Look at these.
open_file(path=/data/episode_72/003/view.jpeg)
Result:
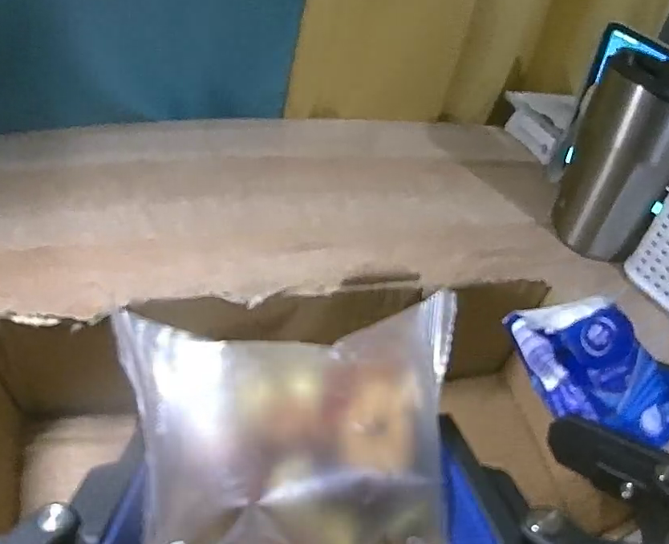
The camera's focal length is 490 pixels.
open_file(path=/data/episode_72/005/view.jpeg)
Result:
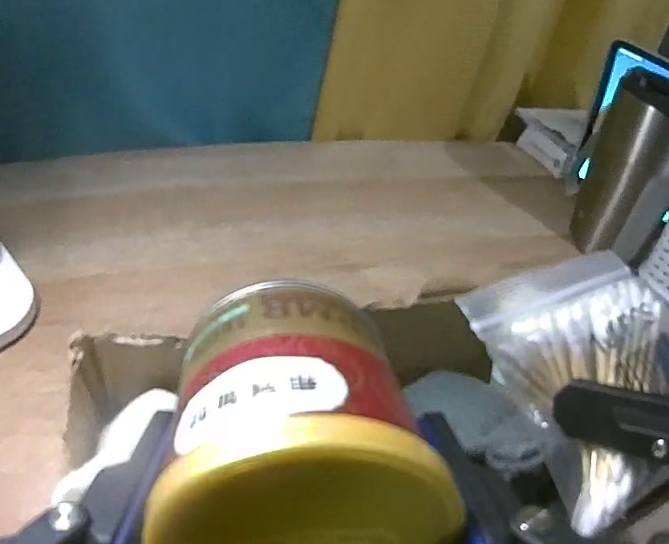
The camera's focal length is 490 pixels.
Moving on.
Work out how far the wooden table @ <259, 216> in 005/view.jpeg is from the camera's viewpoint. The wooden table @ <259, 216> in 005/view.jpeg sits about 36.4 centimeters away.
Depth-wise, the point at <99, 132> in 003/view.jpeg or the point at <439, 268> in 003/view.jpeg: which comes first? Pretty sure it's the point at <439, 268> in 003/view.jpeg.
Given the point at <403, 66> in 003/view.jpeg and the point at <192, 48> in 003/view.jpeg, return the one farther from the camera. The point at <403, 66> in 003/view.jpeg is the more distant one.
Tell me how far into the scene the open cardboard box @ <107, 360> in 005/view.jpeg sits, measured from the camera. Around 17.5 centimeters.
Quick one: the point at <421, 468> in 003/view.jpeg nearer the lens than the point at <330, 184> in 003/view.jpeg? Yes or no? Yes.
